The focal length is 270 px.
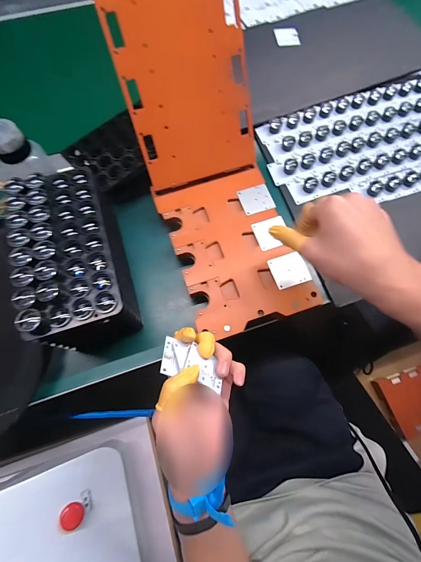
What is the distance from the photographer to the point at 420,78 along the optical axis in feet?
1.674

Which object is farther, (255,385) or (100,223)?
(255,385)

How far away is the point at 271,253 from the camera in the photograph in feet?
1.247

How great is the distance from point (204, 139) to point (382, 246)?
272mm

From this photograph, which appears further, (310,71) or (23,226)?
(310,71)

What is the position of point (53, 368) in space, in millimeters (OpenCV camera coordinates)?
(-201, 112, 349)

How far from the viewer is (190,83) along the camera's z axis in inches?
13.53

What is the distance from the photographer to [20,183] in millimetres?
310

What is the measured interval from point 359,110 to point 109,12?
0.425 metres

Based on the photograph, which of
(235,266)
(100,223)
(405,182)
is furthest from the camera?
(405,182)

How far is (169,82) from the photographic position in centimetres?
33.8

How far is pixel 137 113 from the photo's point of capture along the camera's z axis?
0.344m

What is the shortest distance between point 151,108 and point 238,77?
119 millimetres

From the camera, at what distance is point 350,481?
42.5cm

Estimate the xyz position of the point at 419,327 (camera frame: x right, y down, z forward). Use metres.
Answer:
(0.188, 0.042, 0.245)

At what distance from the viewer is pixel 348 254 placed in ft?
0.801

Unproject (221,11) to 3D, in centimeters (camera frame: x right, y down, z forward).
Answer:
(1.2, -31.3, 31.6)

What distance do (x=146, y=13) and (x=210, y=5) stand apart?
2.89 inches

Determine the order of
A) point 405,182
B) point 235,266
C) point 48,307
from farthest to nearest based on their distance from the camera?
1. point 405,182
2. point 235,266
3. point 48,307

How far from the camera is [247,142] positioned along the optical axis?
39.3 cm

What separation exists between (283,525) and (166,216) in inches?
18.22

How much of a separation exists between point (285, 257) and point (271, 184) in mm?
148

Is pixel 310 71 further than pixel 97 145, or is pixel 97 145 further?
pixel 310 71
